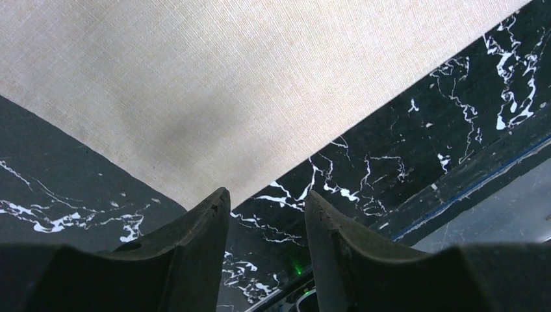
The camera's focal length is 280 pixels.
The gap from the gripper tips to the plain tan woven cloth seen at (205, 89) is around 0.071 m.
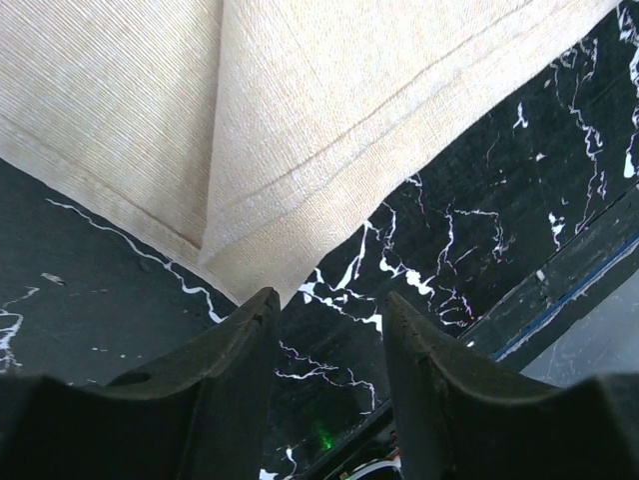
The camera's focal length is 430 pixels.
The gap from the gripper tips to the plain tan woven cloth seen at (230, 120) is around 0.066 m.
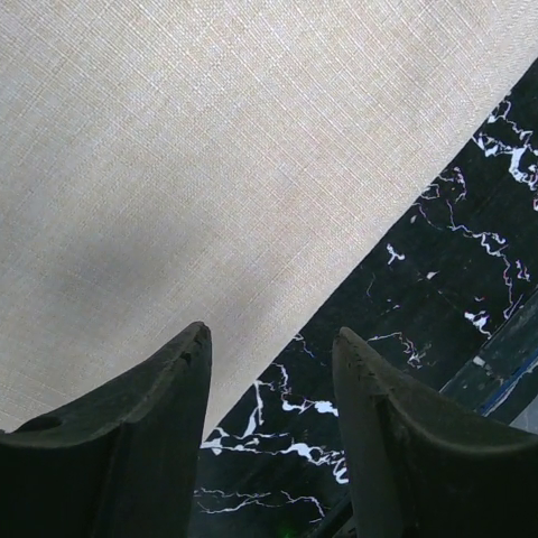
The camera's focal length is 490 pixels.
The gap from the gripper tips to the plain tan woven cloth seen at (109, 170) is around 0.076 m.
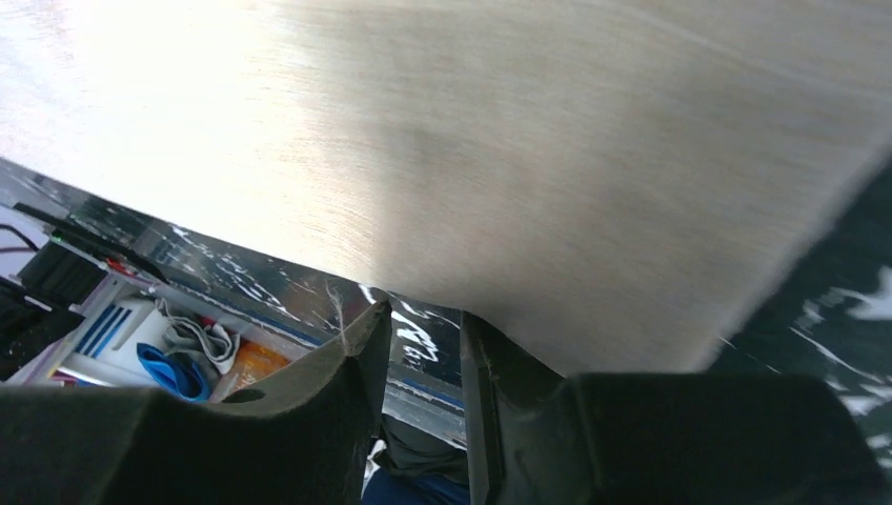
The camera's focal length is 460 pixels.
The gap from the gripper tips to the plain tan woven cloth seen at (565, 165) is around 0.085 m.
